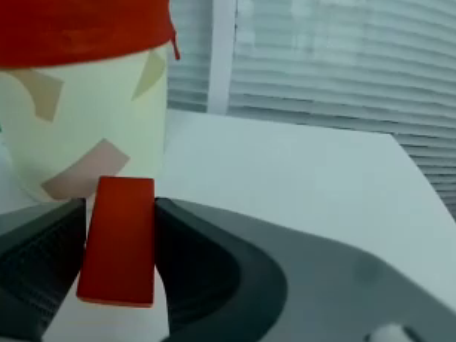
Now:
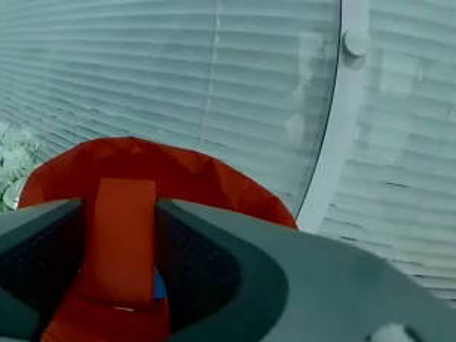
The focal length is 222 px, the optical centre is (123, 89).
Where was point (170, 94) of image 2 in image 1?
out of view
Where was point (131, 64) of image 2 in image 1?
out of view
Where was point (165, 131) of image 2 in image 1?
hidden
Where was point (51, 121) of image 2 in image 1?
hidden
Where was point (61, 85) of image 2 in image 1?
hidden
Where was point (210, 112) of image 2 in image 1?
out of view
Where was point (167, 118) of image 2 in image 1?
out of view
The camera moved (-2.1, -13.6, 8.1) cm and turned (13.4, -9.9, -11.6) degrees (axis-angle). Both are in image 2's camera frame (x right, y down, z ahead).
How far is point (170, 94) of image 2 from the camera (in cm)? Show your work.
In image 1: out of view, so can't triangulate
Depth by eye ≈ 32.3 cm
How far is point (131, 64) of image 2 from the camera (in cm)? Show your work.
In image 1: out of view, so can't triangulate
Depth by eye ≈ 36.2 cm
